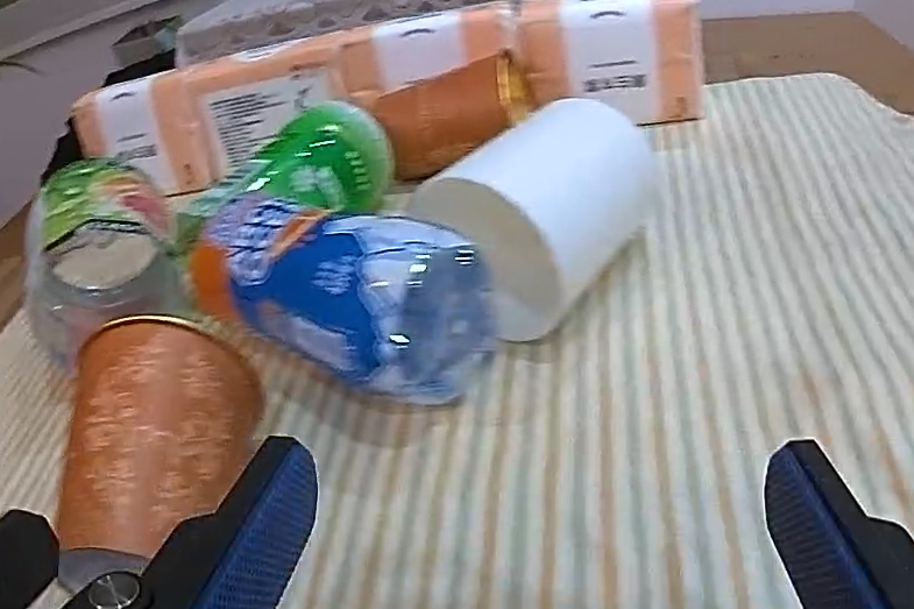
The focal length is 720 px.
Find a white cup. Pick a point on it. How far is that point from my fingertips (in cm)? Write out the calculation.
Where the fingertips would meet: at (543, 452), depth ≈ 12.9 cm
White cup: at (547, 209), depth ≈ 25.7 cm
Forward = object depth - fingertip depth = 25.7 - 12.9 = 12.8 cm
Right of the fingertips ≈ 0.3 cm
Down from the fingertips ≈ -5.3 cm
Total distance = sqrt(forward^2 + right^2 + down^2) = sqrt(12.8^2 + 0.3^2 + (-5.3)^2) = 13.9 cm
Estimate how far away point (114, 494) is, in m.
0.170
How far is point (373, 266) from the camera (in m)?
0.234
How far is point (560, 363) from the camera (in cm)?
27.5
